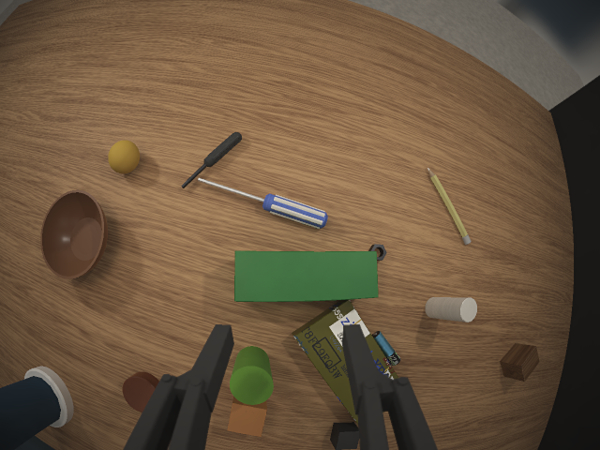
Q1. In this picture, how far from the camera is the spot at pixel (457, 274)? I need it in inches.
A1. 13.6 in

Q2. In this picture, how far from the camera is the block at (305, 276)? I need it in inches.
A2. 10.0 in

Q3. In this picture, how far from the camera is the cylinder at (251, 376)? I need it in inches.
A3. 8.2 in

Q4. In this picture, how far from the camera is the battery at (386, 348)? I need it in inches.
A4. 11.6 in

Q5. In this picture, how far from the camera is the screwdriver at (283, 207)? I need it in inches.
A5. 12.0 in

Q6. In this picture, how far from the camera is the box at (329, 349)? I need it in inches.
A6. 10.9 in

